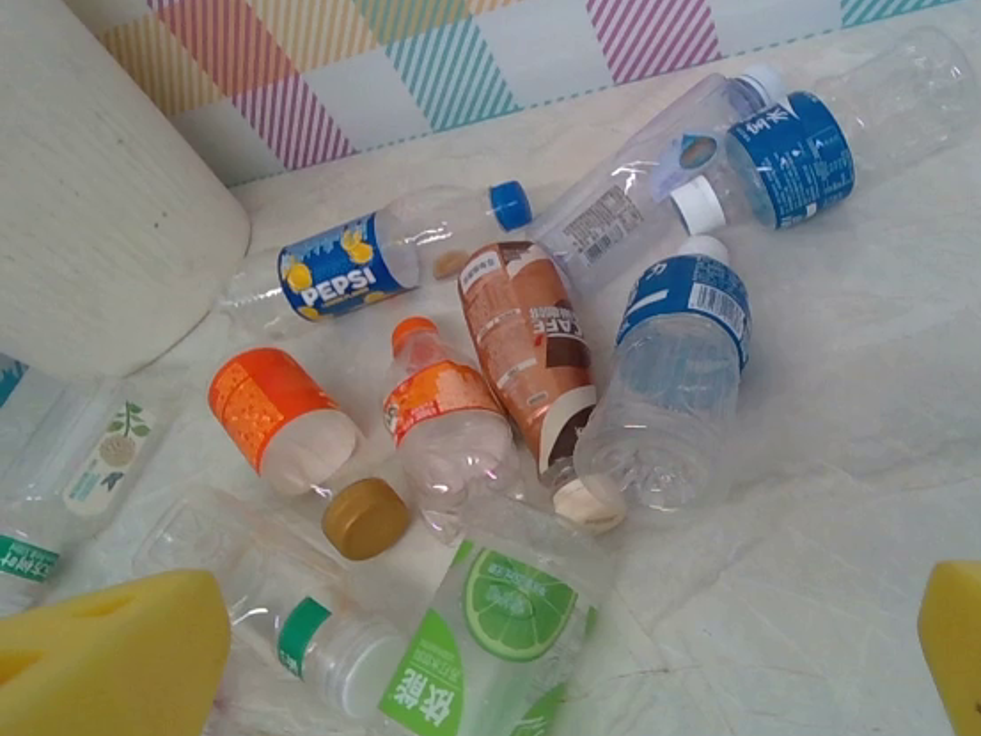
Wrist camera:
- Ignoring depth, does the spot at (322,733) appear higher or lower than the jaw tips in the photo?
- Lower.
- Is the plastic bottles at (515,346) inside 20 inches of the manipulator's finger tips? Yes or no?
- Yes.
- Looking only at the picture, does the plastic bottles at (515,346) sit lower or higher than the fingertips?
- Higher.
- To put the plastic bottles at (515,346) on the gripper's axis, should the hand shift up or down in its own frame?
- Down.
